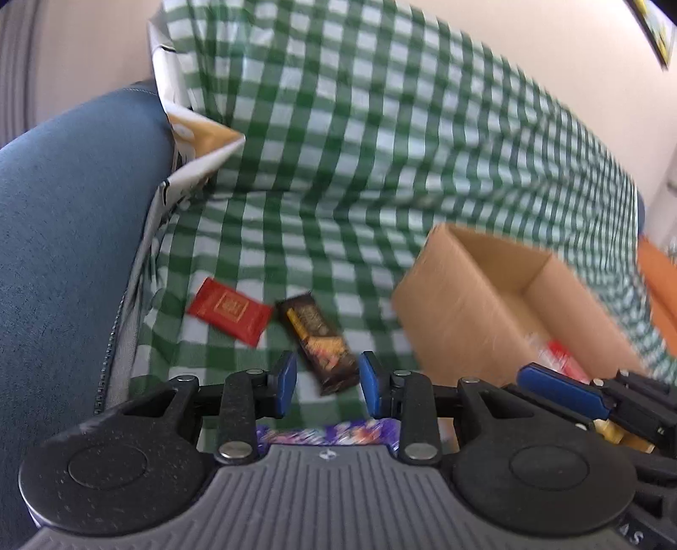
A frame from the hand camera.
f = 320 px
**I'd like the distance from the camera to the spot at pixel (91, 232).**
0.17 meters

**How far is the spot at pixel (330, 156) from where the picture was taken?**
0.47 meters

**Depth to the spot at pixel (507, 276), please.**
0.44 meters

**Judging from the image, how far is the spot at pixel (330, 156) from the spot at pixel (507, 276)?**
0.34 meters

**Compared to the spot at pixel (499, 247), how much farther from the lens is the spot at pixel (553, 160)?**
0.23 meters

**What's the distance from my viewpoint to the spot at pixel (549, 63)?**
0.59 meters

